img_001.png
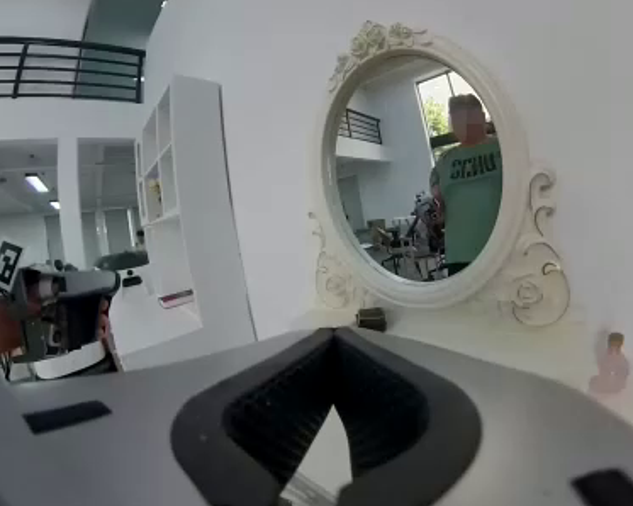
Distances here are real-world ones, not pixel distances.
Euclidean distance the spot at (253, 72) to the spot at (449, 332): 116 centimeters
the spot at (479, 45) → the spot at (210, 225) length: 116 centimeters
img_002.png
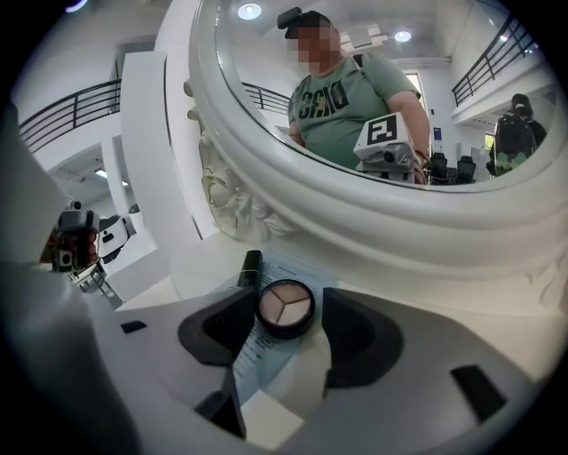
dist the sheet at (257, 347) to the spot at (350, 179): 15 centimeters
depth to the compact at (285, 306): 10 centimeters
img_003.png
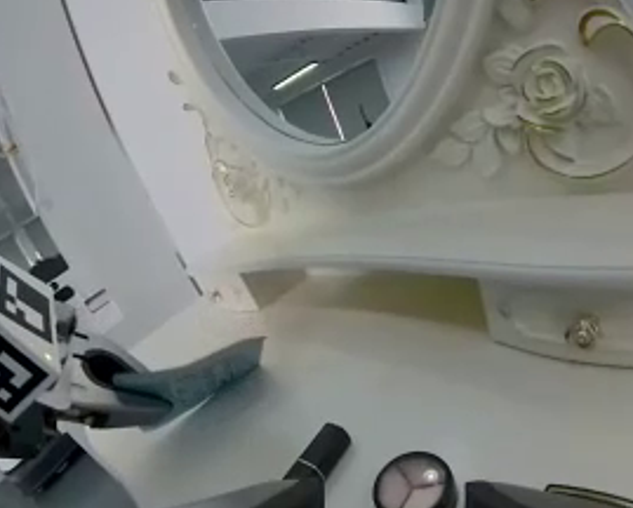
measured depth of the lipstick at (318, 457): 22 centimeters
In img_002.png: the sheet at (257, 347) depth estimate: 8 centimeters
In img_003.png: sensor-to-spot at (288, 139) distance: 52 centimeters
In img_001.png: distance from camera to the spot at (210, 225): 113 centimeters
